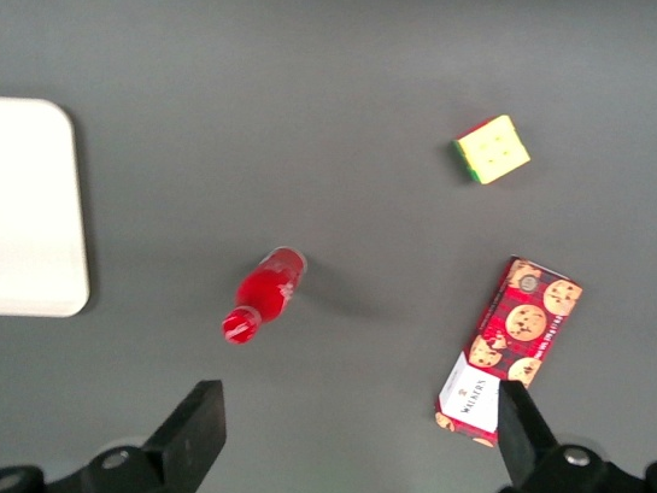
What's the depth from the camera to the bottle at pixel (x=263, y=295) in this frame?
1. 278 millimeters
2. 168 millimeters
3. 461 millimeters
3. 461 millimeters
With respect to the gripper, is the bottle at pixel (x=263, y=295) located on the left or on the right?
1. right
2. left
2. left
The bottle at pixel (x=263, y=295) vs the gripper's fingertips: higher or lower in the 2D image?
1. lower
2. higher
2. higher
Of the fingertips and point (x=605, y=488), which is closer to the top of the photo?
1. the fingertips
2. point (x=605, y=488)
1. the fingertips
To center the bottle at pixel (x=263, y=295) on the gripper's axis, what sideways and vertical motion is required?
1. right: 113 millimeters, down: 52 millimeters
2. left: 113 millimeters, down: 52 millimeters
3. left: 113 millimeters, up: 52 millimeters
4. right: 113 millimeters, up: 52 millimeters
2. left: 113 millimeters, down: 52 millimeters
